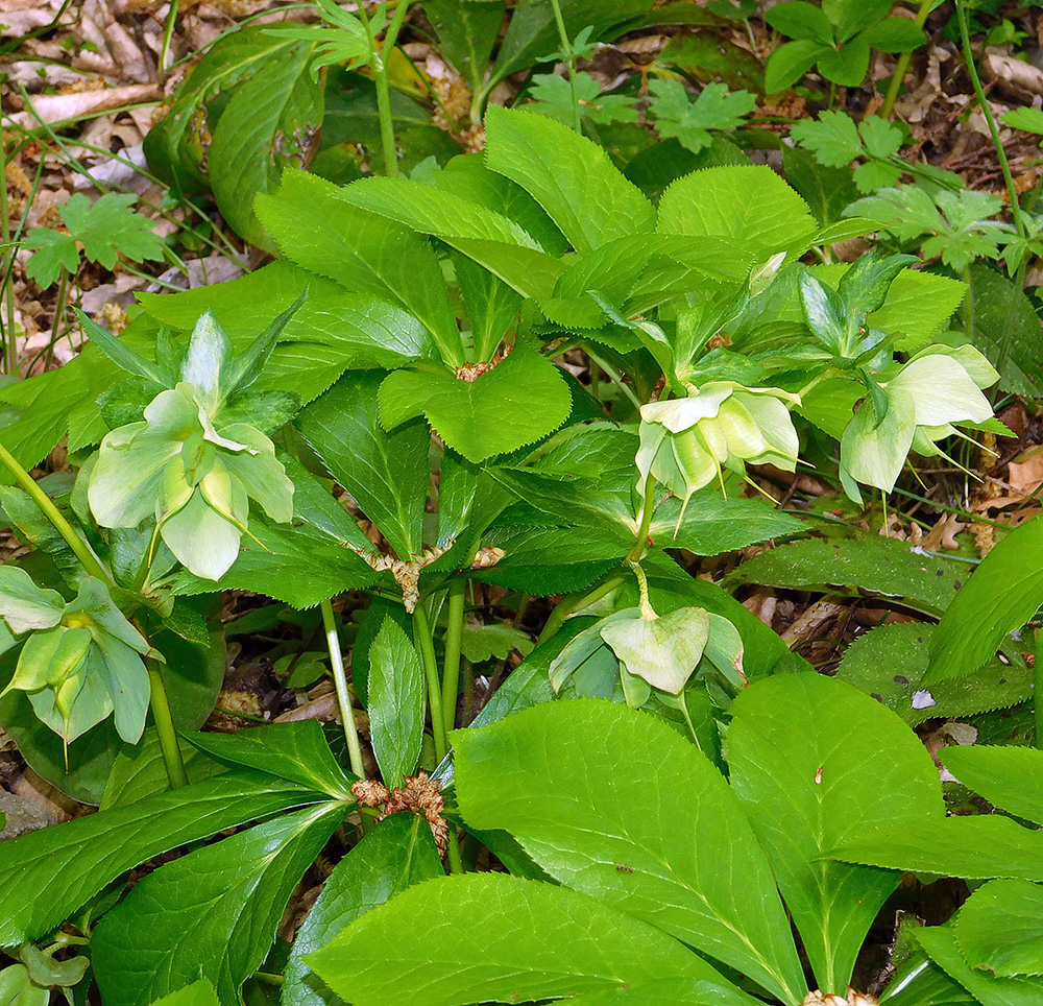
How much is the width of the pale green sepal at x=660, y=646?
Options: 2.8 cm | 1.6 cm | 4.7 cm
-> 2.8 cm
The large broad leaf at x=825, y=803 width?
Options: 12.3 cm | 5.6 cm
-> 5.6 cm
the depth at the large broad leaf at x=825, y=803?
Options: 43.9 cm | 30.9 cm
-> 43.9 cm
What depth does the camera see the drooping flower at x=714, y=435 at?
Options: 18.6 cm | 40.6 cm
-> 40.6 cm
